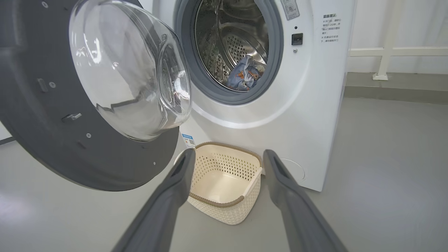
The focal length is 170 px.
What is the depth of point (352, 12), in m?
0.26
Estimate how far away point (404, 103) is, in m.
0.81
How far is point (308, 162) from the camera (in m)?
0.46
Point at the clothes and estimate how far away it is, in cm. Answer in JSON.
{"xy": [245, 75], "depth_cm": 52.7}
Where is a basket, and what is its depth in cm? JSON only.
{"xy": [224, 214], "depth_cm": 42.6}
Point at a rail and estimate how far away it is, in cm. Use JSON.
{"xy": [395, 52], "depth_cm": 77.5}
